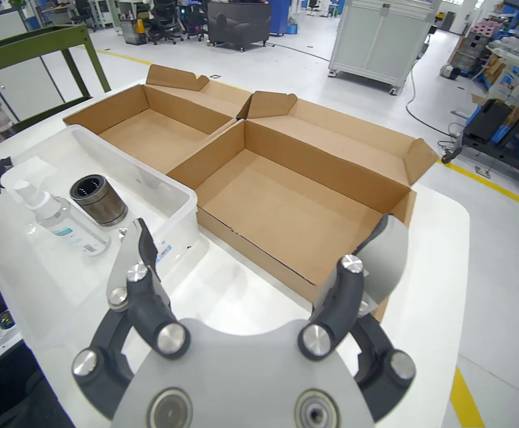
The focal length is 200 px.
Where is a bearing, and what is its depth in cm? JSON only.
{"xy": [98, 199], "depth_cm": 27.6}
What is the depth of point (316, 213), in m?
0.331
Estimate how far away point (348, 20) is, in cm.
198.1
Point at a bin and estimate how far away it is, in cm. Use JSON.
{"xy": [122, 162], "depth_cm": 29.4}
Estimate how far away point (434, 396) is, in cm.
18.5
